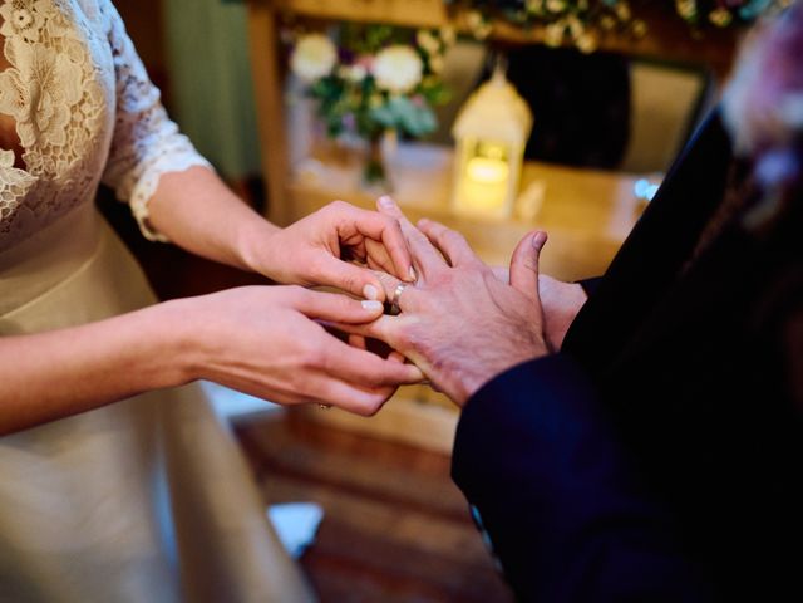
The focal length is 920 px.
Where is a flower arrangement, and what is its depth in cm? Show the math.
Position in the image: (374, 82)
Opposite edges: (291, 69), (448, 94)
Apparent size = √((448 - 291)² + (94 - 69)²) = 159 px
Real size ≈ 25.0 cm
Depth = focal length · real size / apparent size = 920 · 25.0 / 159 = 144.7 cm
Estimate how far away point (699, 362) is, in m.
0.678
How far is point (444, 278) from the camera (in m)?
0.897
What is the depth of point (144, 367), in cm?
82.0
